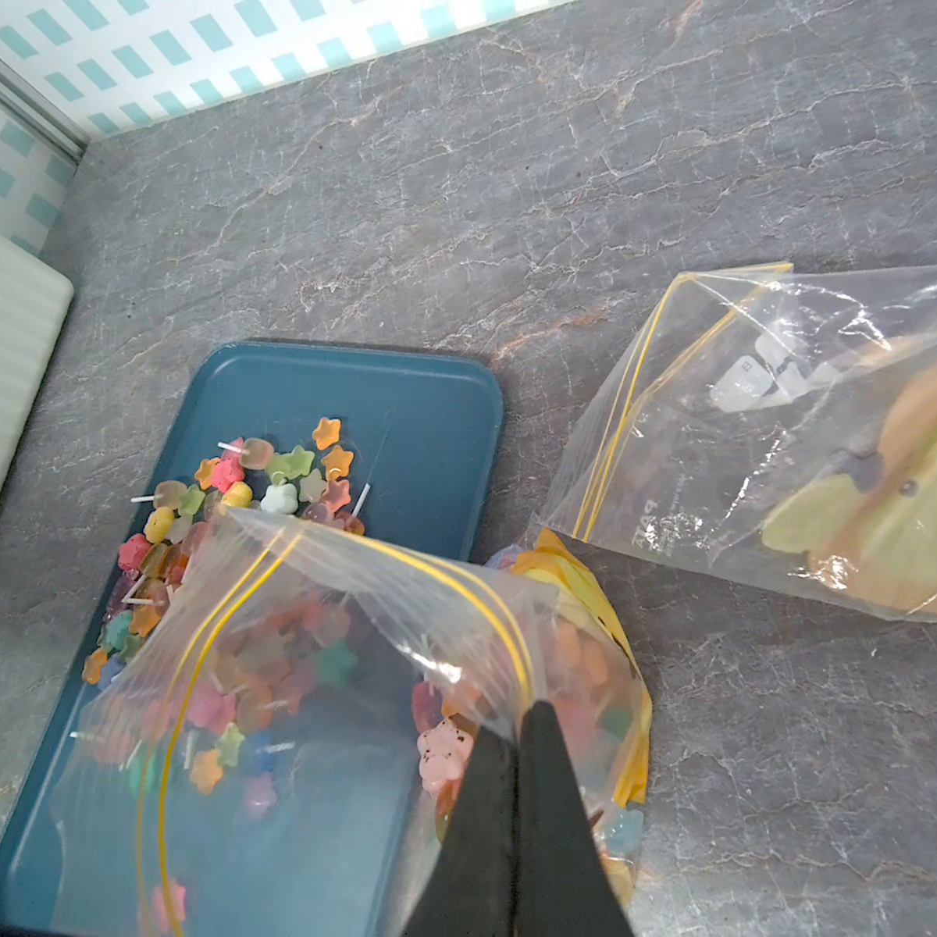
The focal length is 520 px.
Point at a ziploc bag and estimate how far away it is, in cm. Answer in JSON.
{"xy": [832, 437], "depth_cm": 25.3}
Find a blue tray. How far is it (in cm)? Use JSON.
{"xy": [416, 407], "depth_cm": 34.5}
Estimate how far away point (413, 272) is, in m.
0.392
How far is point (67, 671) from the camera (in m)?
0.378
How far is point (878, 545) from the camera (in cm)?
22.8
